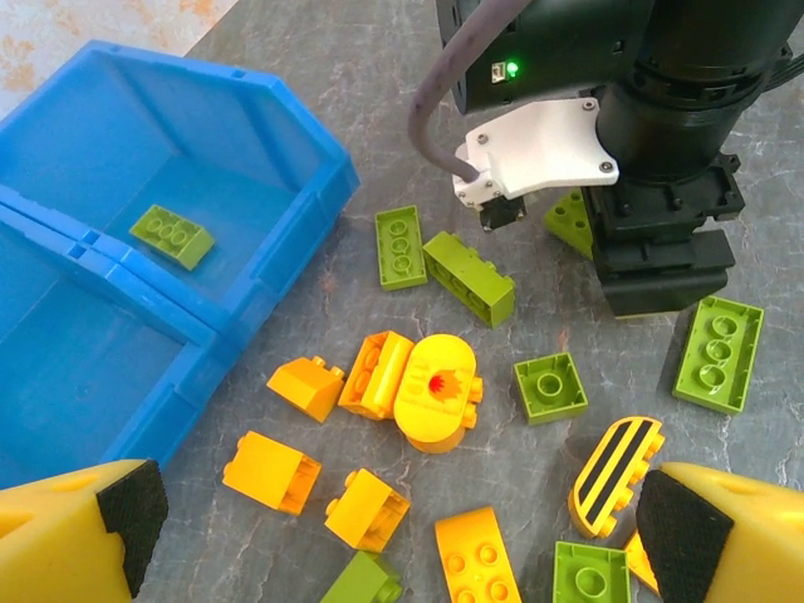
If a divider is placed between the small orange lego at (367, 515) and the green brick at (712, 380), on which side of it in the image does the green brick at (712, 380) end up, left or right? Right
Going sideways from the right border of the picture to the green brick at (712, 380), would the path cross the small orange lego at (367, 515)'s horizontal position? No
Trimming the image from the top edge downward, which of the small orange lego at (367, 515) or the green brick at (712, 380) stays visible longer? The small orange lego
